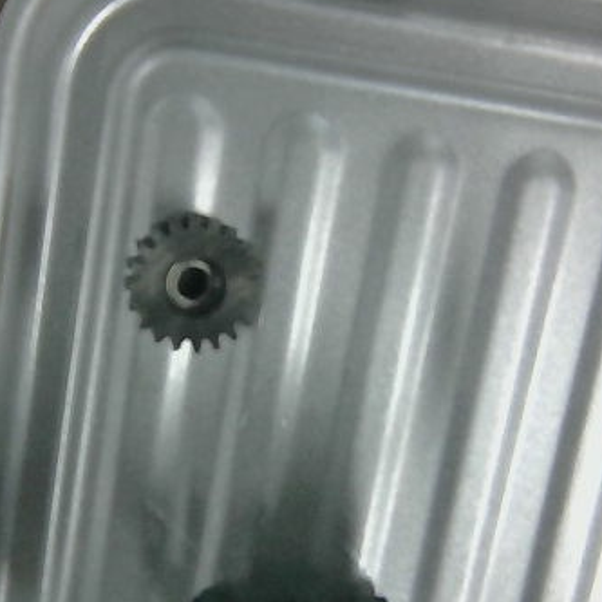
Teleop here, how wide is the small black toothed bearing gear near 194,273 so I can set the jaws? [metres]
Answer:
It's about 0.022 m across.
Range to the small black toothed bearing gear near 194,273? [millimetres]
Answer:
Around 146 mm.
